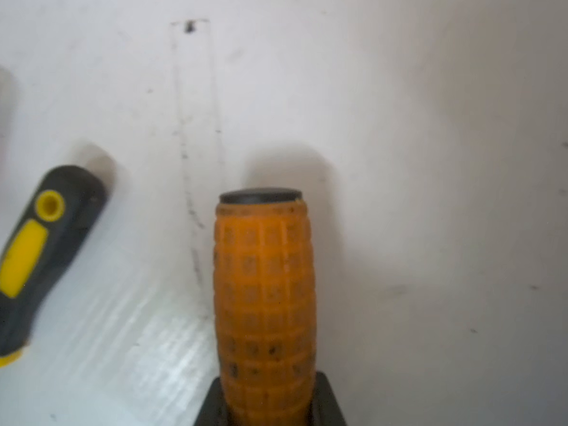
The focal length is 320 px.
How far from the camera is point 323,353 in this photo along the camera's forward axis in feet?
0.323

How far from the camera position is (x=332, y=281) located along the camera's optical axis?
98 millimetres

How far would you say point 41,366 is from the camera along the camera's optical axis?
0.324 ft

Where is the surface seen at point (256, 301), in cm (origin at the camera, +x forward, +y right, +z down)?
(7.1, -0.6, 1.8)

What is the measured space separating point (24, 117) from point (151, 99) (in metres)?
0.042

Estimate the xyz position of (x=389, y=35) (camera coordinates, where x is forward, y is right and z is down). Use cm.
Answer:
(9.7, 3.1, -4.9)

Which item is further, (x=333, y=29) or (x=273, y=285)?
(x=333, y=29)

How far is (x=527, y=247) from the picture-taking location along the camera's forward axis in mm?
97

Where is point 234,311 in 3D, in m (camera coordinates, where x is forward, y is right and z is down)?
(0.072, -0.011, 0.021)

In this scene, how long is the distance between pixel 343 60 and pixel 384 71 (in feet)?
0.040

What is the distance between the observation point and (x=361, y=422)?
0.099m

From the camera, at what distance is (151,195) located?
0.320ft

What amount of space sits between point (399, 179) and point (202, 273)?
0.065 meters

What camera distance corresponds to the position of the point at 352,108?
0.318 ft

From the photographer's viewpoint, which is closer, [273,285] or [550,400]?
[273,285]

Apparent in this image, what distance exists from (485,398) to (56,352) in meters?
0.132

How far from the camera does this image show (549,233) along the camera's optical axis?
3.83 inches

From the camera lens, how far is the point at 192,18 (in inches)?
3.80

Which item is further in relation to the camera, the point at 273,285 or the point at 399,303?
the point at 399,303

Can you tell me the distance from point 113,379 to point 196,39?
0.103m

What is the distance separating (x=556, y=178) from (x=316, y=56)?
0.077 m
